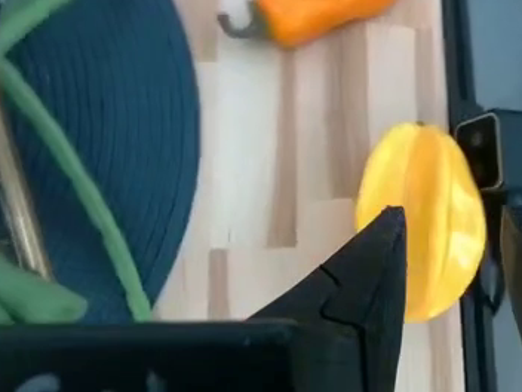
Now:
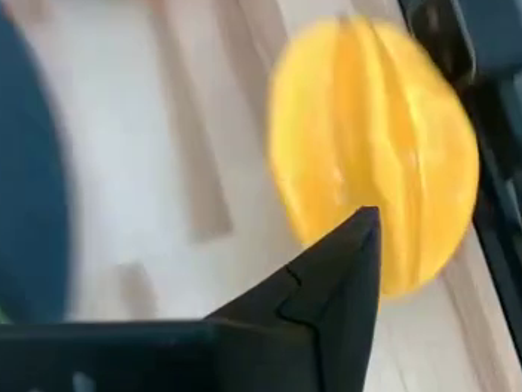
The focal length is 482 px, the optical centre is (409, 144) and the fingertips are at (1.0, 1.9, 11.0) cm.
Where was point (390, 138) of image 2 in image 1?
[444, 216]
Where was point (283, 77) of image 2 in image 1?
[377, 153]
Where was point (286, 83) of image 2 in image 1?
[378, 158]
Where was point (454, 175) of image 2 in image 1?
[469, 253]
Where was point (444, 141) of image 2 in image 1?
[468, 228]
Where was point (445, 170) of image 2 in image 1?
[465, 247]
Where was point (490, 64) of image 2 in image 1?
[509, 183]
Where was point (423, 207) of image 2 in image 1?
[447, 268]
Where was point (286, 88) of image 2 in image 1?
[378, 161]
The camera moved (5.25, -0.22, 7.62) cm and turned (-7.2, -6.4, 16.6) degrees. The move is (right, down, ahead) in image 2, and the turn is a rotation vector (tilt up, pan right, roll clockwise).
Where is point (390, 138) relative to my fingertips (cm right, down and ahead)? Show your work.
Same point in image 1: (444, 216)
Lens distortion: small
With the camera's turn undone = (444, 216) rotated by (7.2, 6.4, -16.6) degrees = (508, 136)
Disparity in x = 508 − 390 = 118 px
Pixels from centre = 508 − 409 = 99 px
Depth = (focal length × move right − pixels from centre × move ahead) / disparity = (482 × 5.25 − 99 × 7.62) / 118 = (2530.5 − 754.38) / 118 = 1776.12 / 118 = 15.1 cm
Right of the camera = (x − centre x) × depth / focal length = (390 − 409) × 15.1 / 482 = -0.6 cm
Down from the camera = (y − centre y) × depth / focal length = (138 − 144) × 15.1 / 482 = -0.2 cm
Offset = (right, down, depth) − fingertips = (-0.6, -0.2, 15.1) − (1.0, 1.9, 11.0) = (-1.6, -2.1, 4.1) cm
If I closed now, would that point be between the fingertips? no
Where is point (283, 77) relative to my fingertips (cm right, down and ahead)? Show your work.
Same point in image 1: (377, 153)
Lens distortion: small
With the camera's turn undone = (377, 153) rotated by (7.2, 6.4, -16.6) degrees = (425, 94)
Disparity in x = 425 − 283 = 142 px
Pixels from centre = 425 − 409 = 16 px
Depth = (focal length × move right − pixels from centre × move ahead) / disparity = (482 × 5.25 − 16 × 7.62) / 142 = (2530.5 − 121.92) / 142 = 2408.58 / 142 = 17.0 cm
Right of the camera = (x − centre x) × depth / focal length = (283 − 409) × 17.0 / 482 = -4.4 cm
Down from the camera = (y − centre y) × depth / focal length = (77 − 144) × 17.0 / 482 = -2.4 cm
Offset = (right, down, depth) − fingertips = (-4.4, -2.4, 17.0) − (1.0, 1.9, 11.0) = (-5.4, -4.3, 6.0) cm
If I closed now, would that point be between the fingertips? no
